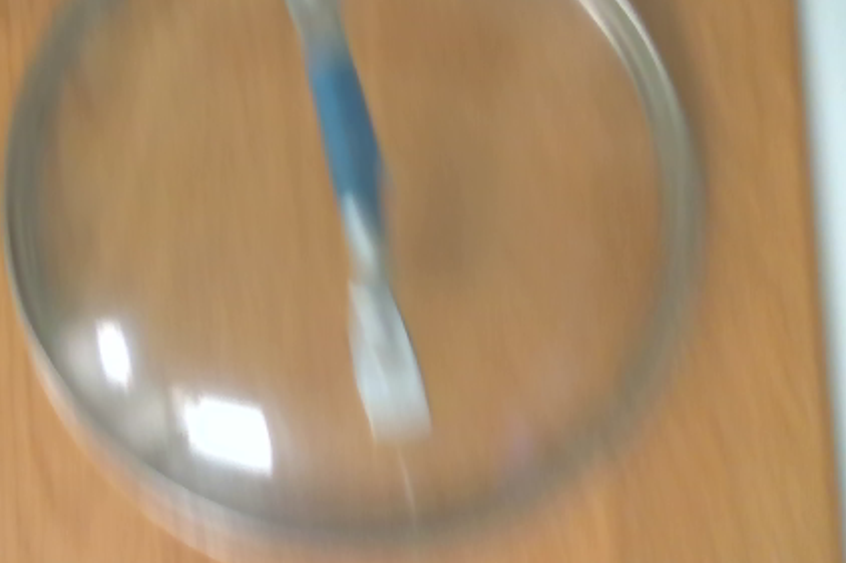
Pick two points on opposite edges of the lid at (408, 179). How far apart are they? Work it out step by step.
Real span ≈ 16.7 cm
Edges: (19, 295), (676, 101)
Span in pixels = √((676 − 19)² + (295 − 101)²) = 685 px
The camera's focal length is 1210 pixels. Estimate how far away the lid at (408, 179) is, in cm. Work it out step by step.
Depth = focal length × real span ÷ span in pixels = 1210 × 16.7 ÷ 685 = 29.5 cm
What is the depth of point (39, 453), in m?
0.290
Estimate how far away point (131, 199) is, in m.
0.299
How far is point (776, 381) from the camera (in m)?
0.287
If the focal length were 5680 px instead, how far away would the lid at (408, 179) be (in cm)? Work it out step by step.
Depth = focal length × real span ÷ span in pixels = 5680 × 16.7 ÷ 685 = 138.5 cm
